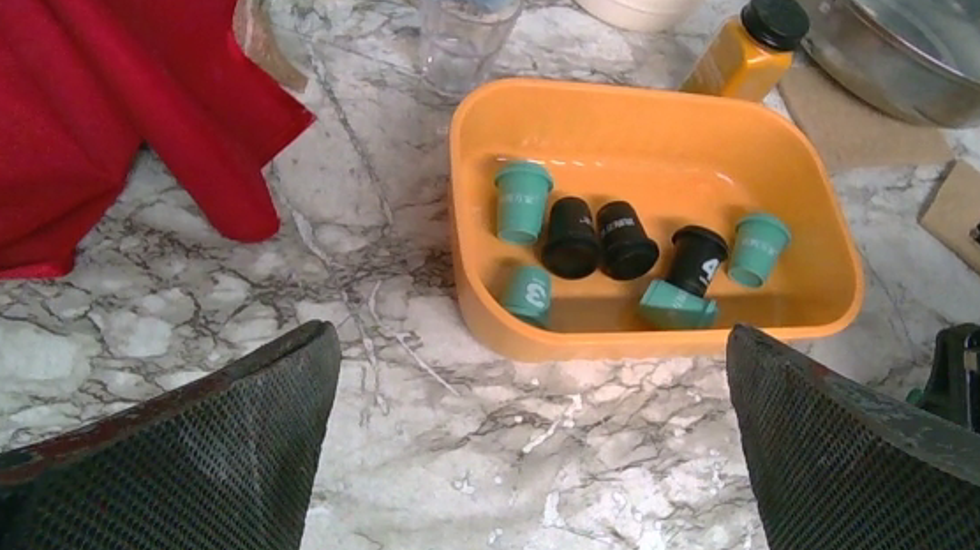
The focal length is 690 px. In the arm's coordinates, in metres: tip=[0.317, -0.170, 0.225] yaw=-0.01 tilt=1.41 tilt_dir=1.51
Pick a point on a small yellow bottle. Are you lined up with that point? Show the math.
Small yellow bottle: at (746, 59)
Going straight down, the gripper lands at: (389, 508)
Gap right in the picture ≈ 0.190 m
Gap up in the picture ≈ 0.274 m
Picture right, in the arm's axes = (cos(yaw), sin(yaw)) = (cos(-0.01), sin(-0.01)) = (1.000, -0.010)
Picture up, in the arm's axes = (-sin(yaw), cos(yaw)) = (0.010, 1.000)
Move = gap right · picture right + gap up · picture up = 0.190 · (1.000, -0.010) + 0.274 · (0.010, 1.000) = (0.193, 0.272) m
Target = tip + move = (0.317, -0.170) + (0.193, 0.272) = (0.510, 0.102) m
Length of the move = √(0.193² + 0.272²) = 0.334 m
Lined up (within 0.02 m)? 0.334 ≥ 0.02, so no
